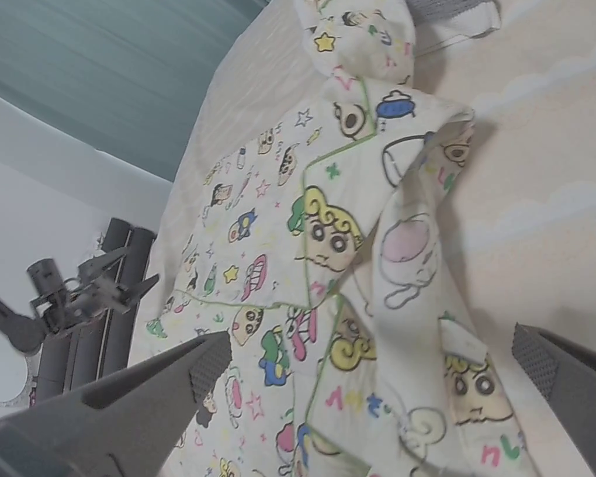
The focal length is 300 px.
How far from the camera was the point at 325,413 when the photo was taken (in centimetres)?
14.5

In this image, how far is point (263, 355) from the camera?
10.50 inches

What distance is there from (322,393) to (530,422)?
98 mm

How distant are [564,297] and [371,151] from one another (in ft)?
0.367

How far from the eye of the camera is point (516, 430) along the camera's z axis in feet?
0.331

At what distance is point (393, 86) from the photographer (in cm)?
13.5

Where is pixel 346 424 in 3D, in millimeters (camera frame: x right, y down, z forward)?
(20, 92, 139)

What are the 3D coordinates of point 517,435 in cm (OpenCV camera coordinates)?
(8.9, 9.1, 10.0)

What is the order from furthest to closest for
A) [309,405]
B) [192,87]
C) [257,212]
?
[192,87] → [257,212] → [309,405]

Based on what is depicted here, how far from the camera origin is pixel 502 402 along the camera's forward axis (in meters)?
0.110

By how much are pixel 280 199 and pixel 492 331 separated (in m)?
0.247

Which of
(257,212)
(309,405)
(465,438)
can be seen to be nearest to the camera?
(465,438)

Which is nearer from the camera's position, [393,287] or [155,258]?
[393,287]

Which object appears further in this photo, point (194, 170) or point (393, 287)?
point (194, 170)

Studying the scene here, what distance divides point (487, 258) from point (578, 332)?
5.7 cm

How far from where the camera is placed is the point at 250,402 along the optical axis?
26.0cm

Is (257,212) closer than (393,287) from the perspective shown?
No

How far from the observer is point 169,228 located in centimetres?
78.1

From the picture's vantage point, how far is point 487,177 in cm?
14.2

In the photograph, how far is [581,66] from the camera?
0.330 ft

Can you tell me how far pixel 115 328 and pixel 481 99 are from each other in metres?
2.260

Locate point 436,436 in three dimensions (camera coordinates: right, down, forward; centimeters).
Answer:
(5.3, 8.5, 10.8)

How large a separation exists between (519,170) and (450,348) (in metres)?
0.097
